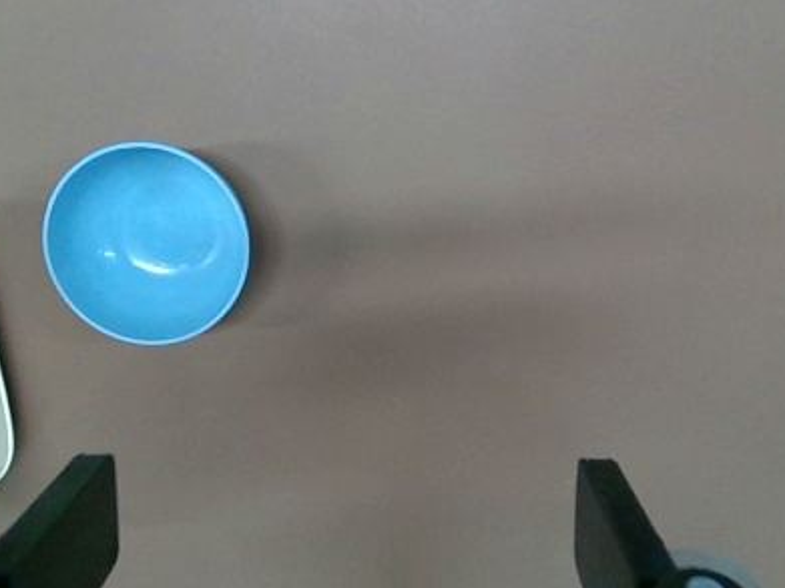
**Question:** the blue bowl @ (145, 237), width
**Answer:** 13.3 cm

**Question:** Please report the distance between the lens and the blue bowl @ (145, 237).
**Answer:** 54.4 cm

